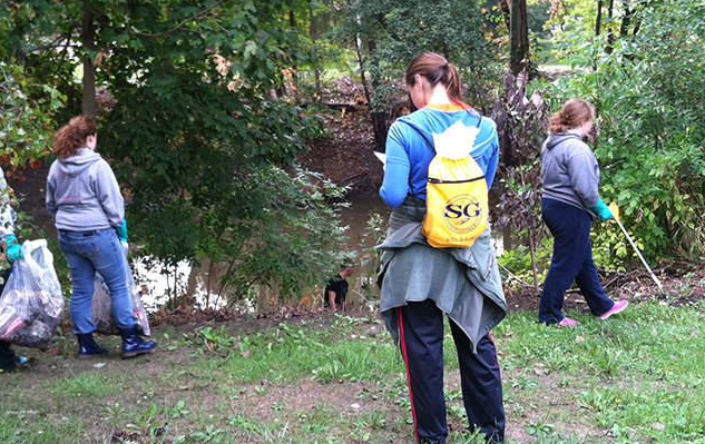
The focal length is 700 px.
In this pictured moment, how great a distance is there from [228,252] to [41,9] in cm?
350

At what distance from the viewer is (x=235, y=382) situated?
4.54 meters

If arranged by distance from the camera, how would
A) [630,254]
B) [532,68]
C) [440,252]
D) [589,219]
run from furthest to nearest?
[532,68]
[630,254]
[589,219]
[440,252]

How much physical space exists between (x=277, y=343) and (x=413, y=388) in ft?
7.65

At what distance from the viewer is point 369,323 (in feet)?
20.6

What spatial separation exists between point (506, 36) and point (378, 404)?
15.3 metres

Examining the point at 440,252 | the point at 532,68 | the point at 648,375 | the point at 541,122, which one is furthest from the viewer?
the point at 532,68

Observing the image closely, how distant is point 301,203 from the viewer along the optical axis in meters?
8.50

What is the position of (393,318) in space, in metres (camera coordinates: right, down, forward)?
(0.19, 0.46, 3.37)

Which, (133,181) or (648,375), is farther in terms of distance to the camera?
(133,181)

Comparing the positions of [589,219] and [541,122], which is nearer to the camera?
[589,219]

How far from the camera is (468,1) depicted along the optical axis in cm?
1514

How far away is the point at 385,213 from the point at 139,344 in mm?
10583

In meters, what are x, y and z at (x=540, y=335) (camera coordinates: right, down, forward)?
(1.42, 0.86, 5.41)

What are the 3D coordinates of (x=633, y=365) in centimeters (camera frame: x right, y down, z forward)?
(183, 94, 472)

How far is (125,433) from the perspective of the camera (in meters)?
3.44

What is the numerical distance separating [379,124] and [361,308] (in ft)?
32.9

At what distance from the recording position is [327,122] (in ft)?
63.2

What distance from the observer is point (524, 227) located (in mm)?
7412

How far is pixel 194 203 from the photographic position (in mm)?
7642

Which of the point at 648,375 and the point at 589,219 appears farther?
the point at 589,219

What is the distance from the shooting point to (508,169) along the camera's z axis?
745cm

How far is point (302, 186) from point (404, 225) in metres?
5.57
